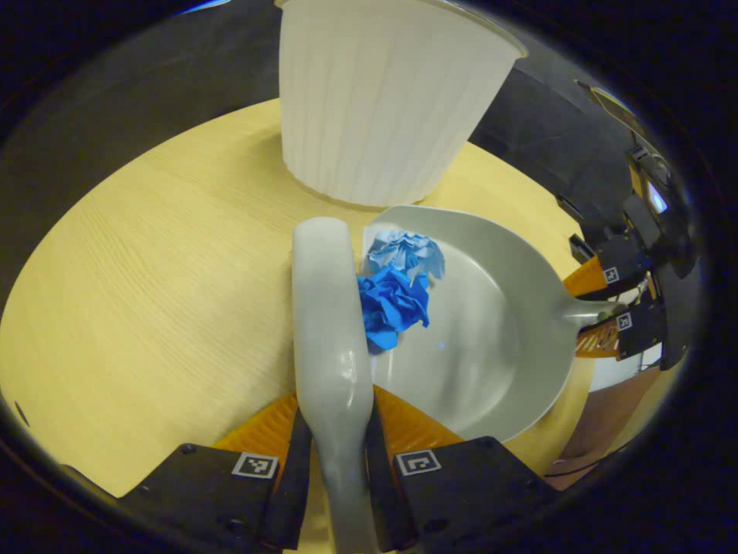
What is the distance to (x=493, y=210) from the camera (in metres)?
0.35

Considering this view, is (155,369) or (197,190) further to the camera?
(197,190)

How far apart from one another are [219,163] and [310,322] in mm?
302

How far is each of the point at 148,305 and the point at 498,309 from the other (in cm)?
34.2

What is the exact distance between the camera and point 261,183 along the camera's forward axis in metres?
0.26

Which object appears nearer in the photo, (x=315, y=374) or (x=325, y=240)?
(x=315, y=374)

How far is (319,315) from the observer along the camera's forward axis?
5.03 inches

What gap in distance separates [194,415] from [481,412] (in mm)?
245

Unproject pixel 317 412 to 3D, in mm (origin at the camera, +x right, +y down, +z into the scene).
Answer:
(-23, 75, 103)

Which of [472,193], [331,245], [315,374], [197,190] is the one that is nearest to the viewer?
[315,374]

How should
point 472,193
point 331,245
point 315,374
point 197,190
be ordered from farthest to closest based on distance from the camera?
1. point 472,193
2. point 197,190
3. point 331,245
4. point 315,374

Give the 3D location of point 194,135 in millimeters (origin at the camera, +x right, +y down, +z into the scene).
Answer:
(-303, -300, 293)

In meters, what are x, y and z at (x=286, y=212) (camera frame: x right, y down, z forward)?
(-0.086, -0.078, 0.246)

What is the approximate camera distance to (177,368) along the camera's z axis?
0.475ft

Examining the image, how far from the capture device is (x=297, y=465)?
6.5 centimetres

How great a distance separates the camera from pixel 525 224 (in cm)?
36.5

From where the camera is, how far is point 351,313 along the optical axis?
0.437 feet

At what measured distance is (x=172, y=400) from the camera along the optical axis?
0.13 meters

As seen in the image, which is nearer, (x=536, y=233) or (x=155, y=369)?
(x=155, y=369)

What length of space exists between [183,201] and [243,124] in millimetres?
243

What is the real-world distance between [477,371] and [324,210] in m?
0.24

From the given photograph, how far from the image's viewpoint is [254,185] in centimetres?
25.6

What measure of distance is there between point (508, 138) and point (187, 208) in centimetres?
91.8
